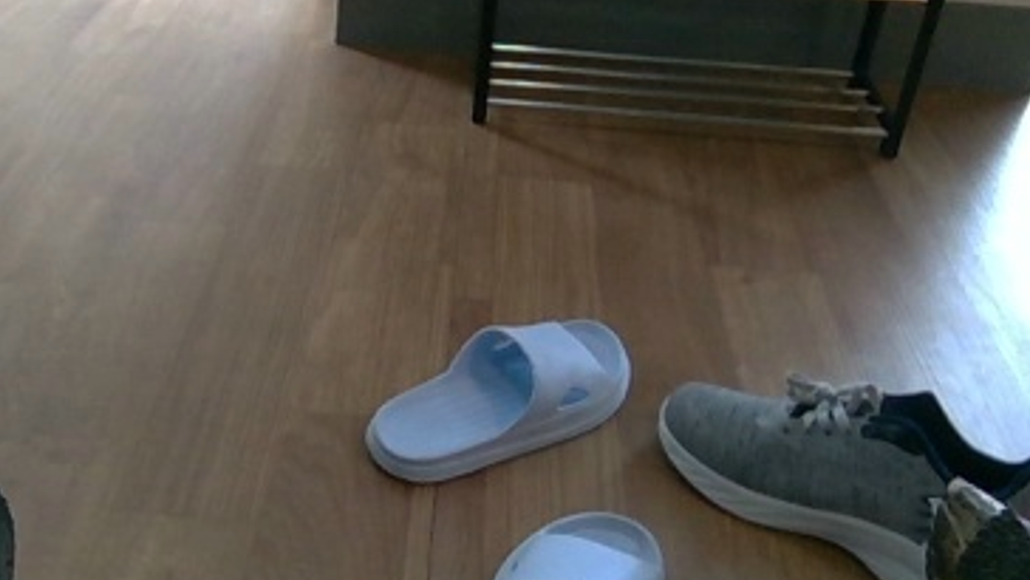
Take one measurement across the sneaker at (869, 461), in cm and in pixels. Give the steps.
Physical size: about 10.8 cm
Endpoints: (829, 542), (903, 395)
Size in pixels = sqrt((903 - 829)^2 + (542 - 395)^2) = 165 px
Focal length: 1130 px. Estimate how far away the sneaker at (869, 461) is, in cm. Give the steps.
Depth = focal length * physical size / size in pixels = 1130 * 10.8 / 165 = 74.0 cm
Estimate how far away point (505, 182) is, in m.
1.17
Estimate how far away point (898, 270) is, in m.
1.02
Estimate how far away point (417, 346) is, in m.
0.92
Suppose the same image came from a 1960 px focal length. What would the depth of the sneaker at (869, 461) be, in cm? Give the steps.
Depth = focal length * physical size / size in pixels = 1960 * 10.8 / 165 = 128.3 cm
